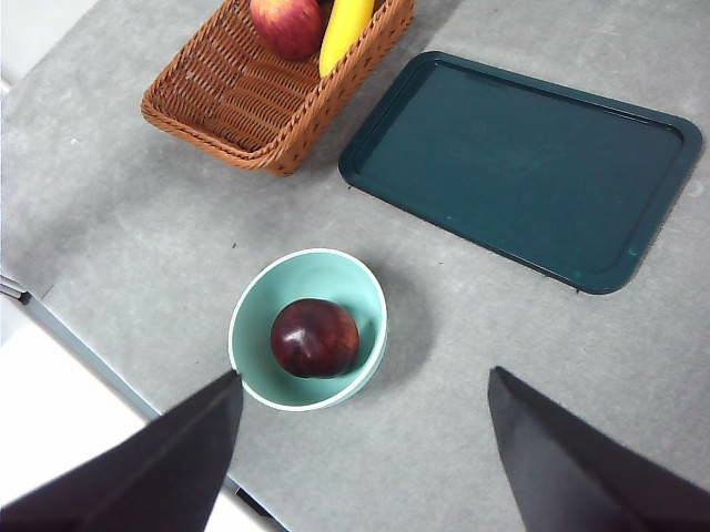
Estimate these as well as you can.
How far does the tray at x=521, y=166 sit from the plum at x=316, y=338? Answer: I'd say 22.3 centimeters.
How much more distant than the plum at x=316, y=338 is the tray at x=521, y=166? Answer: Something like 7.2 centimeters.
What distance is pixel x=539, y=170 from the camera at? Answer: Its depth is about 41.1 centimeters.
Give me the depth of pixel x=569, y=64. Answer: About 45.1 centimeters.
